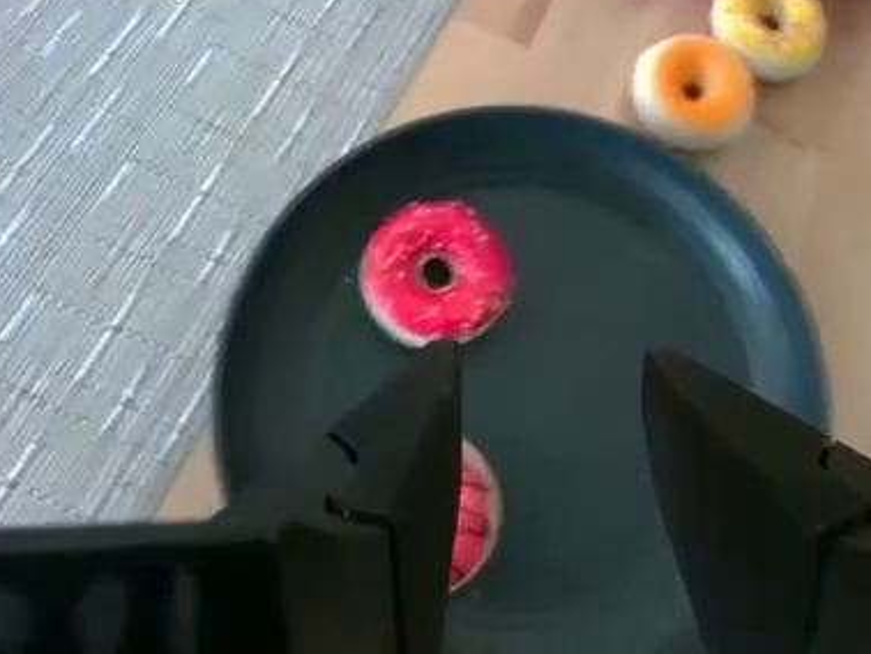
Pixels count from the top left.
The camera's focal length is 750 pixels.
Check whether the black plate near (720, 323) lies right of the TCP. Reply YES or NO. YES
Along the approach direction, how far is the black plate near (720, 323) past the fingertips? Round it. ~6 inches
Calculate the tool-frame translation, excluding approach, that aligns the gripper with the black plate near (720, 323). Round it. right 3 inches, down 3 inches
